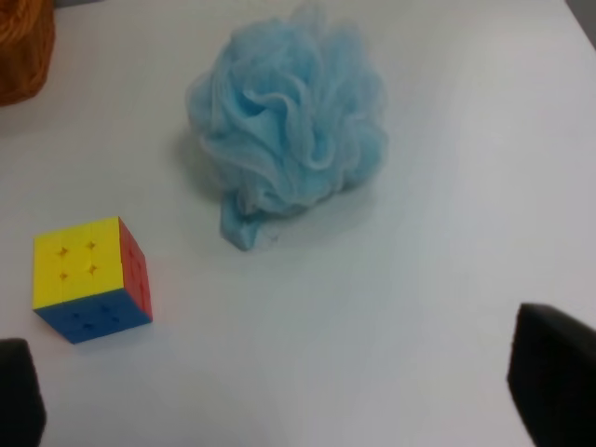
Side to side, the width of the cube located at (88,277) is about 6.7 centimetres.
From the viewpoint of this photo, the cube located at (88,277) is 28.5 centimetres away.
